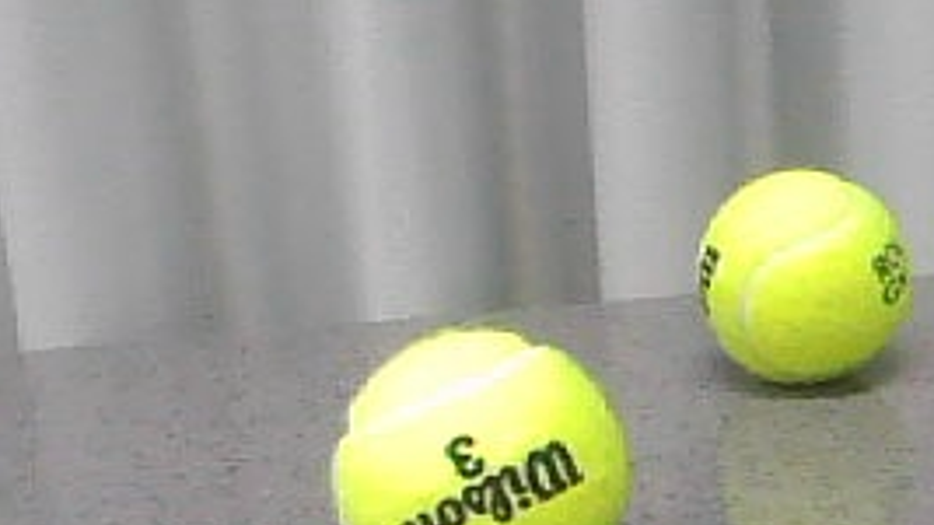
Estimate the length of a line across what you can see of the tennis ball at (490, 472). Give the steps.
True size ≈ 6.7 cm
Opposite edges: (334, 472), (627, 472)
Size in pixels = 627 - 334 = 293 px
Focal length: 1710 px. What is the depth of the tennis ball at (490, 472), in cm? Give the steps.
Distance from the camera = focal length · true size / size in pixels = 1710 · 6.7 / 293 = 39.1 cm
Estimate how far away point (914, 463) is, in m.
0.477
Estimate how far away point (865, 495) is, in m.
0.457
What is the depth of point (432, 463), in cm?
37.4
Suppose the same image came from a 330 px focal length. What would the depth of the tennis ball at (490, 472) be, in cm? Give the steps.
Distance from the camera = focal length · true size / size in pixels = 330 · 6.7 / 293 = 7.5 cm
